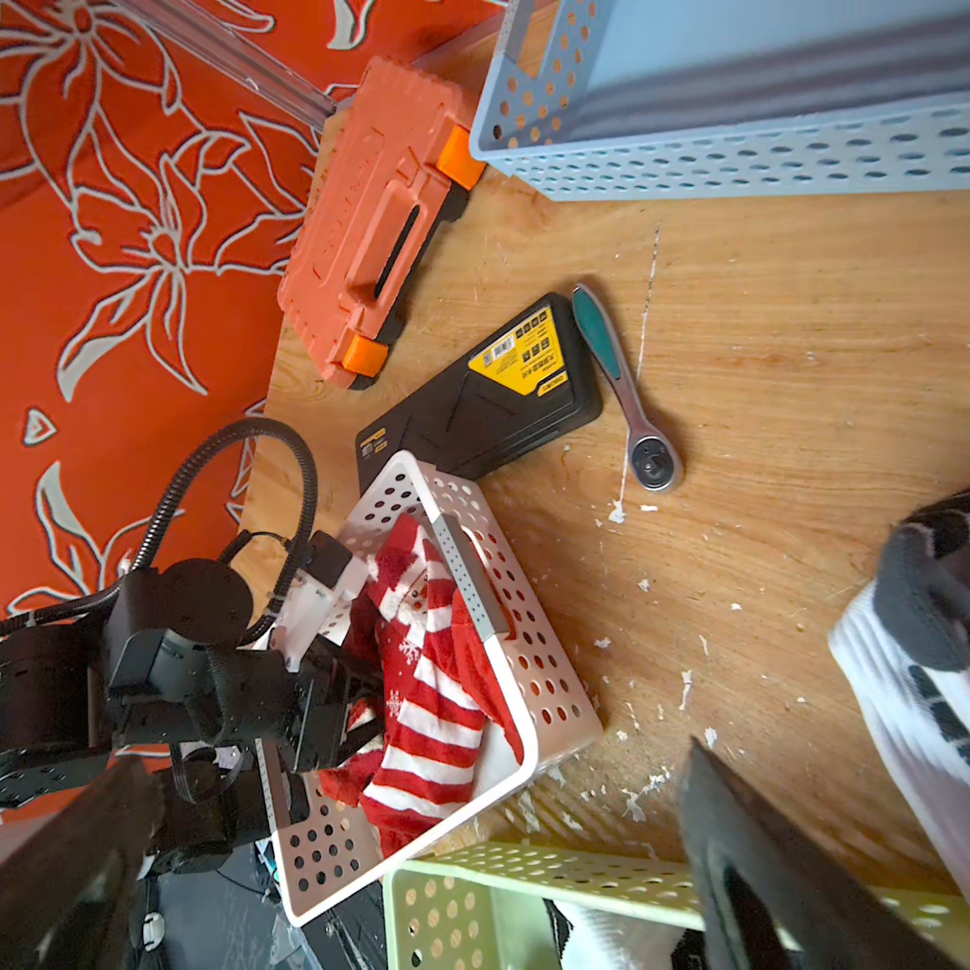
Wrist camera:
Is the black case at (463, 422) positioned on the right or on the left of the bare blue basket at (685, 99), as seen in the image?
=> Left
To widen the gap from the bare blue basket at (685, 99), which vertical direction should the gripper move in the picture?
=> Down
